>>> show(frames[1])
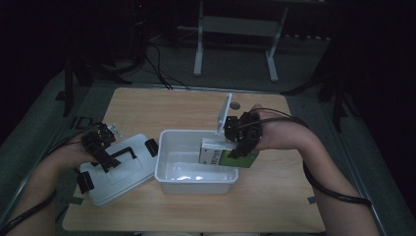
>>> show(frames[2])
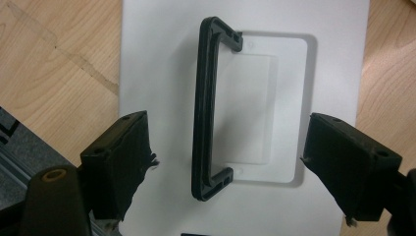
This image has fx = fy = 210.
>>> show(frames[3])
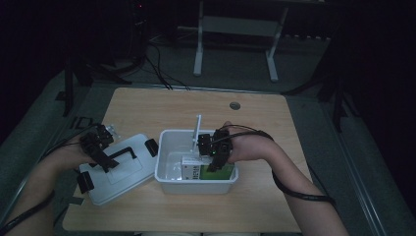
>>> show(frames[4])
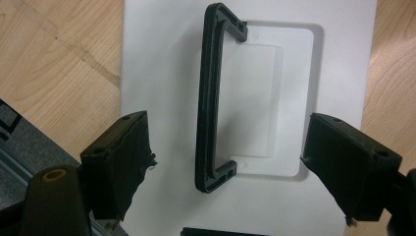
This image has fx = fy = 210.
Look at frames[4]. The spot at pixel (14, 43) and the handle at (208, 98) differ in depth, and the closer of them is the handle at (208, 98).
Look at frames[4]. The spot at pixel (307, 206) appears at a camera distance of 16.0 cm.
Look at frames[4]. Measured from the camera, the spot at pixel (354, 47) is 14.8 cm away.
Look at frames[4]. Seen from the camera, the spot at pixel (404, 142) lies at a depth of 17.2 cm.
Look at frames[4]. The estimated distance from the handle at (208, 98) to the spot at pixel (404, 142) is 17.2 cm.
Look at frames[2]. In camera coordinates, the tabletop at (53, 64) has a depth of 19.1 cm.
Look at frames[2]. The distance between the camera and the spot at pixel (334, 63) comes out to 15.3 cm.
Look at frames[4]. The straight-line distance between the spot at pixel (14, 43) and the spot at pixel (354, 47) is 28.0 cm.
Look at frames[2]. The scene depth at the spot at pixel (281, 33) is 15.5 cm.
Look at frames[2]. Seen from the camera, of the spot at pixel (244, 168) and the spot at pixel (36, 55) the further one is the spot at pixel (36, 55).
